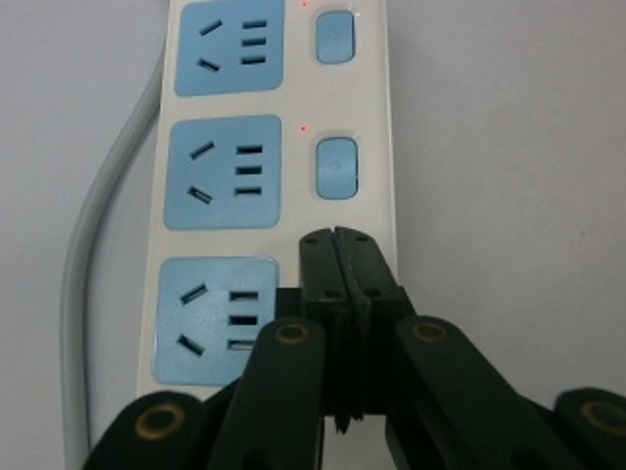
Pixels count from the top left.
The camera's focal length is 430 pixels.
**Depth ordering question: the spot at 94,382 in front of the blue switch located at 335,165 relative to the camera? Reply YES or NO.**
NO

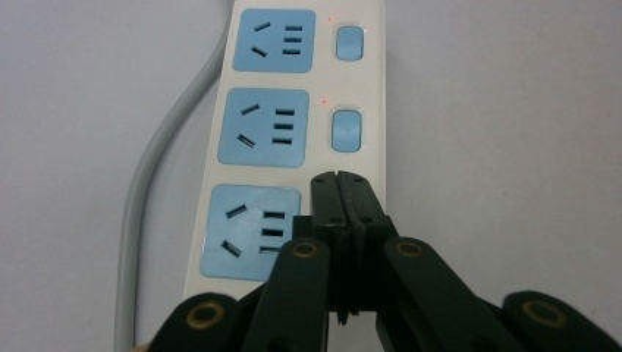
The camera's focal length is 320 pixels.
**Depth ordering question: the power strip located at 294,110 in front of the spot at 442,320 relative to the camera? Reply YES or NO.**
NO

